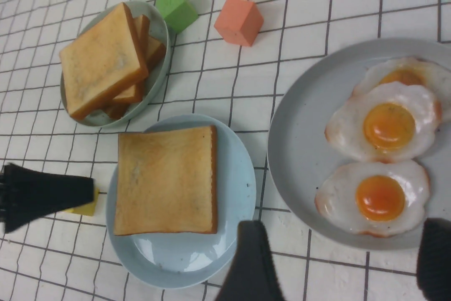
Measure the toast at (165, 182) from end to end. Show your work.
True span ≈ 11.2 cm
Opposite edges: (165, 131), (165, 232)
Apparent span = 232 − 131 = 101 px
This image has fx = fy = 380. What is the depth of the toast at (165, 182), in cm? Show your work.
Depth = focal length × true span / apparent span = 380 × 11.2 / 101 = 42.1 cm
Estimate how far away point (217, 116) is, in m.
0.435
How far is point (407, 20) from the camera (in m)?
0.355
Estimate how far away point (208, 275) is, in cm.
36.5
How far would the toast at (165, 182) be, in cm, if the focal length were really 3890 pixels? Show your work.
Depth = focal length × true span / apparent span = 3890 × 11.2 / 101 = 431.4 cm
